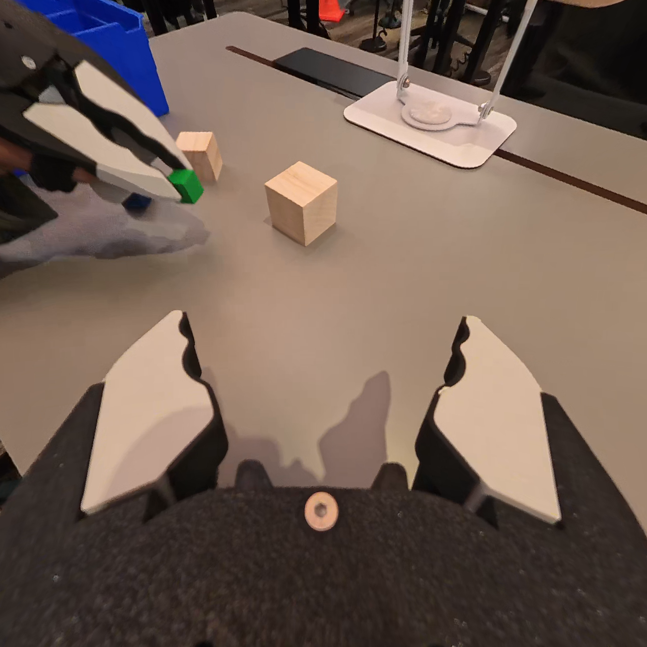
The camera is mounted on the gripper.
[request] Which is the closer of the two, the spot at pixel (x=188, y=114) or the spot at pixel (x=479, y=342)? Format: JSON
[reply] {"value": "spot at pixel (x=479, y=342)"}
[request] How far away does the spot at pixel (x=449, y=302) sit from the point where this was shot (mm)? Format: JSON
[reply] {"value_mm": 257}
[request] Is the spot at pixel (x=219, y=505) less than 100mm from the camera? Format: JSON
[reply] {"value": true}
[request] Report the depth value at the spot at pixel (x=52, y=26). (Unit: mm) Format: JSON
[reply] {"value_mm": 186}
[request] How far away from the viewer does the spot at pixel (x=115, y=31) sit (mm)? Format: JSON
[reply] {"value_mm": 324}
[request] Guess how far the spot at pixel (x=423, y=425) is from the lens. (Unit: mm) Format: JSON
[reply] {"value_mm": 75}
